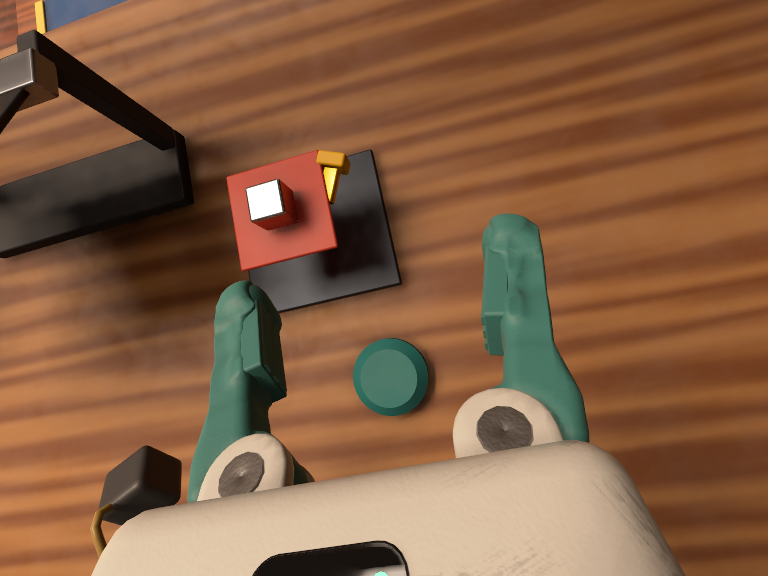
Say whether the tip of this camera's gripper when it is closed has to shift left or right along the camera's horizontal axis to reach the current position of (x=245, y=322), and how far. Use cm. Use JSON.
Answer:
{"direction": "left", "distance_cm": 3.8}

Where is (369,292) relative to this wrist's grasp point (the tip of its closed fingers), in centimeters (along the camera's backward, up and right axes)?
(-17.6, -0.9, -0.9)

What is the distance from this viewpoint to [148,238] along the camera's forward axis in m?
0.34

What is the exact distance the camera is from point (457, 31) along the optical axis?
0.31m

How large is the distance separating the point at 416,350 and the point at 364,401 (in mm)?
57

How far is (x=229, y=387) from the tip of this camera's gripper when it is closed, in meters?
0.06

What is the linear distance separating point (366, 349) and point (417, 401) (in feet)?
0.18

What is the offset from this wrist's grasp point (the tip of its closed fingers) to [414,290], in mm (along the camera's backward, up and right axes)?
(-172, -7, 29)

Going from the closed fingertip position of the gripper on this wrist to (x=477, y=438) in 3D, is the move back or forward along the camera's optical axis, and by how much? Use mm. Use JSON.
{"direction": "back", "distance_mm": 61}

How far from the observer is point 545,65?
295mm

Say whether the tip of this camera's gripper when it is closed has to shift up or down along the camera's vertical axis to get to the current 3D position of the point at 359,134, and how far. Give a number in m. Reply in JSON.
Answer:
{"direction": "up", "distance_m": 0.131}

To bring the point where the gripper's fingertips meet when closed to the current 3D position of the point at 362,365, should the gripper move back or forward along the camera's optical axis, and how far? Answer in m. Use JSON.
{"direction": "forward", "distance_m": 0.156}

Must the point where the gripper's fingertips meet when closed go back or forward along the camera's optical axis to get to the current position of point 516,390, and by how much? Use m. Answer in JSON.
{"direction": "back", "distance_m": 0.056}

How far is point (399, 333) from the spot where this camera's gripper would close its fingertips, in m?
0.18

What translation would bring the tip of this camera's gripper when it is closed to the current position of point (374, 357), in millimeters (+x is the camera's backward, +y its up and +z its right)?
(-154, -59, -4)

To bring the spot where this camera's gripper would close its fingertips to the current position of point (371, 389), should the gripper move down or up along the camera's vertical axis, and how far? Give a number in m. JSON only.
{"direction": "down", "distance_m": 0.083}

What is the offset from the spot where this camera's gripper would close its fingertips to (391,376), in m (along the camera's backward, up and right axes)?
(-0.151, -0.073, 0.009)

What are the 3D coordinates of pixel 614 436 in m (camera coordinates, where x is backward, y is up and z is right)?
(-0.261, -0.108, 0.168)

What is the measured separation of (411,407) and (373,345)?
0.182ft

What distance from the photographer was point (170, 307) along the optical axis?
0.33 m
